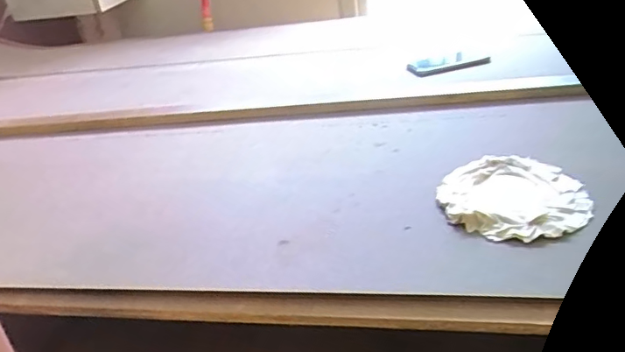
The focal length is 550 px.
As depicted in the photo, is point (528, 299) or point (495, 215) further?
point (495, 215)

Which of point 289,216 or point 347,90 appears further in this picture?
point 347,90

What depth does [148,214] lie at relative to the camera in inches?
31.80

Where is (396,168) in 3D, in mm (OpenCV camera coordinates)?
(126, -11, 819)

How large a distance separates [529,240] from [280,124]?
0.51m

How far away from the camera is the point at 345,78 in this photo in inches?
53.06

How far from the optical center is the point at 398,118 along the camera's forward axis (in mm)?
964

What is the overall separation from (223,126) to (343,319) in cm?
56.6

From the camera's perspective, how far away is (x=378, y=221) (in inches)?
28.04

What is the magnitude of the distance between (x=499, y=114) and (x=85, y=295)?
27.68 inches

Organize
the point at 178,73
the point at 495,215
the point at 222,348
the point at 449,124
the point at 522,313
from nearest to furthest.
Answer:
the point at 522,313
the point at 495,215
the point at 222,348
the point at 449,124
the point at 178,73

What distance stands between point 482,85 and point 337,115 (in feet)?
0.89

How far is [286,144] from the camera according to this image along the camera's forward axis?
935 mm

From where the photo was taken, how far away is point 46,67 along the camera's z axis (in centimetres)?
174.4

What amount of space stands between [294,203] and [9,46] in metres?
1.52

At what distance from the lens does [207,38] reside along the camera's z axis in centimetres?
163.6

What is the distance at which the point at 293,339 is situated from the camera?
0.82 m

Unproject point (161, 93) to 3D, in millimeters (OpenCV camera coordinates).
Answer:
(-433, -237, 1572)

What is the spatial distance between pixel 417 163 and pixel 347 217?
0.17 meters

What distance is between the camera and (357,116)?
3.266ft

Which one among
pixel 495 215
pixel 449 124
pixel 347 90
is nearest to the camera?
pixel 495 215

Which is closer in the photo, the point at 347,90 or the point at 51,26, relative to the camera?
the point at 347,90

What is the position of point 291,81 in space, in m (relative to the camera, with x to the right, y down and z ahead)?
(-0.055, -0.242, 1.407)
